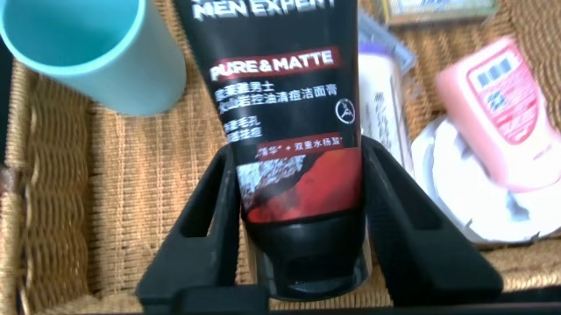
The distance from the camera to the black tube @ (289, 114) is 9.1 centimeters.
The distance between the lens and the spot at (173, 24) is 25.8 centimeters.
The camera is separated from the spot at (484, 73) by 17.7 centimeters.
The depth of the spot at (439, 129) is 19.9 centimeters.
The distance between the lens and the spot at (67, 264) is 19.3 centimeters.
